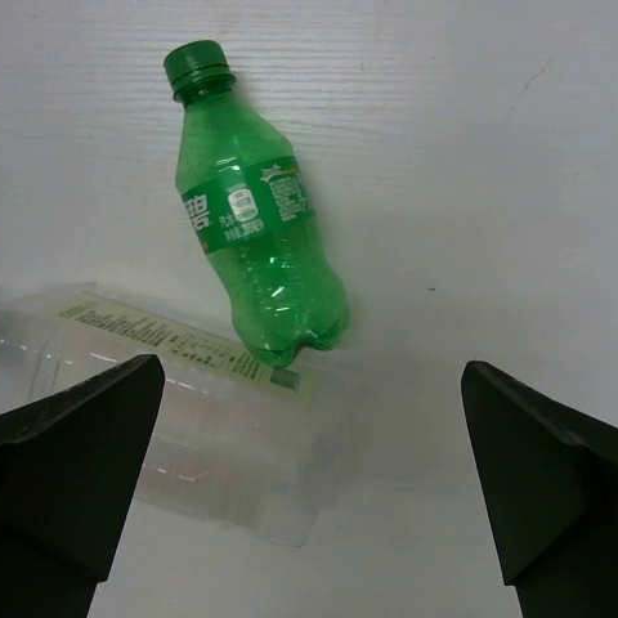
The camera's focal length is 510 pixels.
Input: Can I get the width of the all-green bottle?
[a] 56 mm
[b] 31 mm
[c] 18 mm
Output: [a]
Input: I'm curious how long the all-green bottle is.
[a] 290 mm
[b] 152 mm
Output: [b]
